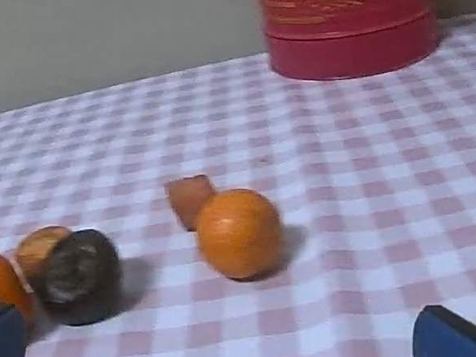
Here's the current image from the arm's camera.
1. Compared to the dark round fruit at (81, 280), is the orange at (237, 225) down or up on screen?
up
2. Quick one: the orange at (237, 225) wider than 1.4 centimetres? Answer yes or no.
yes
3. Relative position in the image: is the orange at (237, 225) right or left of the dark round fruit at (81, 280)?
right
